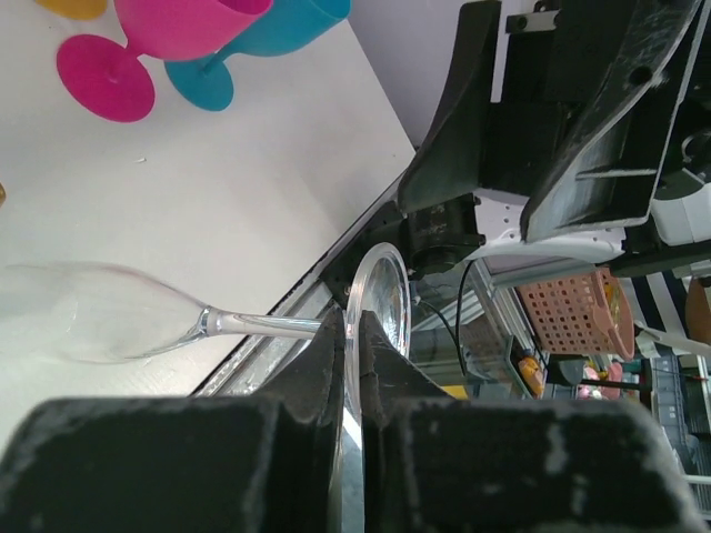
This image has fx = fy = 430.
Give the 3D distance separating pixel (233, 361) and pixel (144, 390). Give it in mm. ~81 mm
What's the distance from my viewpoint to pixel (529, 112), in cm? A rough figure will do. ~23 cm
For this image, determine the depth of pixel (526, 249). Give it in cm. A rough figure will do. ~50 cm
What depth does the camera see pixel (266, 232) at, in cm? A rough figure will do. ~45 cm
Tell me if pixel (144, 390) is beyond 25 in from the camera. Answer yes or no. No
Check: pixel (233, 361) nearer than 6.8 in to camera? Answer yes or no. No
